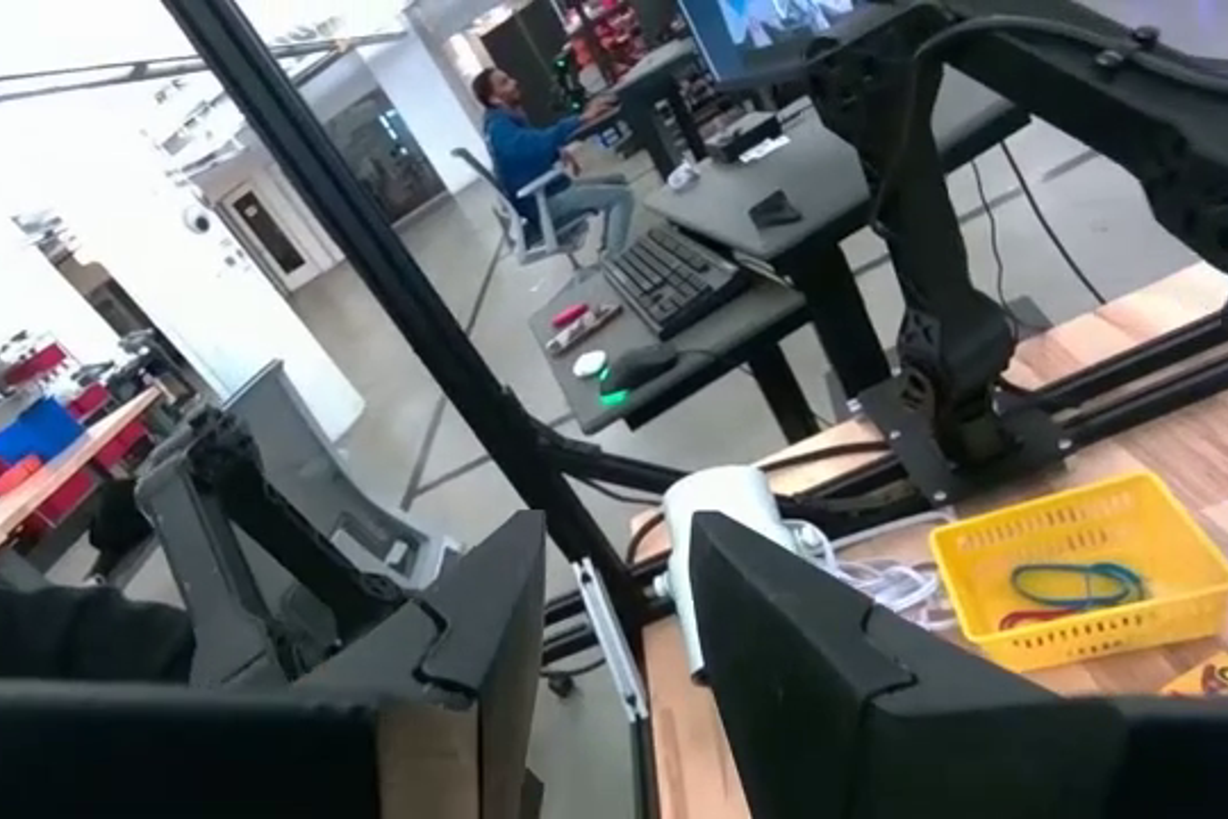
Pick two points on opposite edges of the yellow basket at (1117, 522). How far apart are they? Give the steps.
Physical size ≈ 11.7 cm
Edge pixels: (1067, 493), (1109, 653)
Size in pixels = √((1109 − 1067)² + (653 − 493)²) = 165 px
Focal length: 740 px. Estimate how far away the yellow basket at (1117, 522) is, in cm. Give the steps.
Depth = focal length × physical size / size in pixels = 740 × 11.7 / 165 = 52.5 cm
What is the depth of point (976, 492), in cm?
63.9
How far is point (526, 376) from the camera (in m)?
3.478
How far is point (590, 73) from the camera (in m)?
4.737
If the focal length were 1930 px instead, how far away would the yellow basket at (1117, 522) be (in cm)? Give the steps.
Depth = focal length × physical size / size in pixels = 1930 × 11.7 / 165 = 136.9 cm
